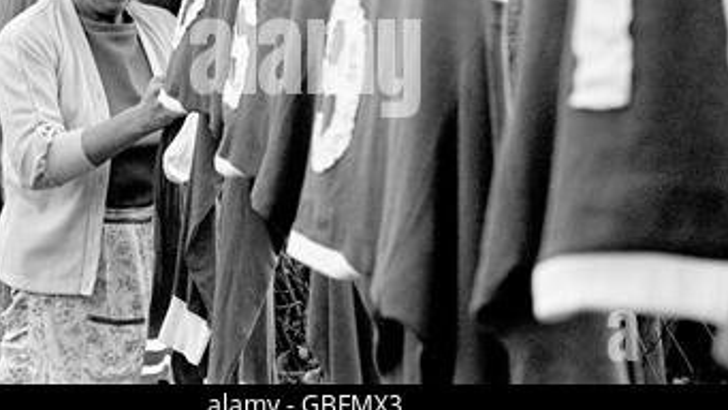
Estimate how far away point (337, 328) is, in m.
1.456
